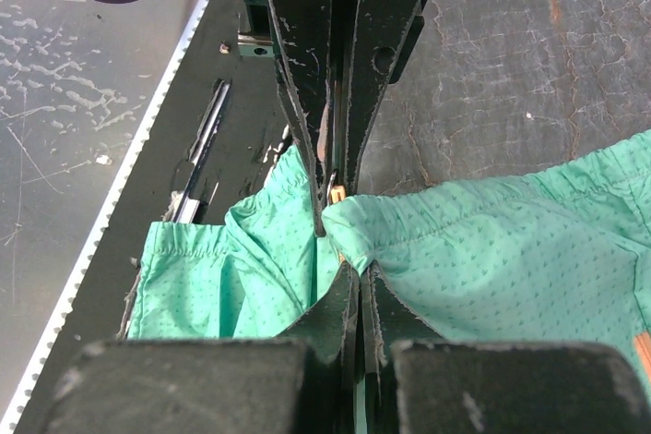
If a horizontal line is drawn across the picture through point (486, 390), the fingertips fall above it.
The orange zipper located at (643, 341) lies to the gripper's right.
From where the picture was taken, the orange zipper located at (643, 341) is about 19.4 centimeters away.
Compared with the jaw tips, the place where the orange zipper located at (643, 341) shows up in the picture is lower.
